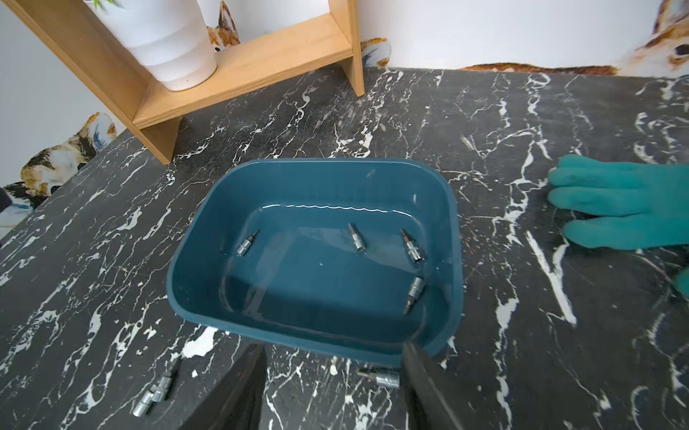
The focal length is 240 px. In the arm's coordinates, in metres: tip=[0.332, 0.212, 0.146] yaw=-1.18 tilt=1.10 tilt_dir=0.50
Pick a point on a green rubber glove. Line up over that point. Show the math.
Green rubber glove: pixel (615, 201)
Going straight down, the gripper lands at: (365, 381)
Gap right in the picture ≈ 0.236 m
Gap up in the picture ≈ 0.128 m
Picture right, in the arm's axes = (cos(yaw), sin(yaw)) = (cos(-1.18), sin(-1.18)) = (0.381, -0.925)
Picture up, in the arm's axes = (-sin(yaw), cos(yaw)) = (0.925, 0.381)
Move = gap right × picture right + gap up × picture up = 0.236 × (0.381, -0.925) + 0.128 × (0.925, 0.381) = (0.208, -0.170) m
Goal = tip + move = (0.332, 0.212) + (0.208, -0.170) = (0.540, 0.042) m
Distance to move = √(0.208² + (-0.170)²) = 0.269 m
Lined up to begin with (within 0.02 m)? 0.269 ≥ 0.02, so no
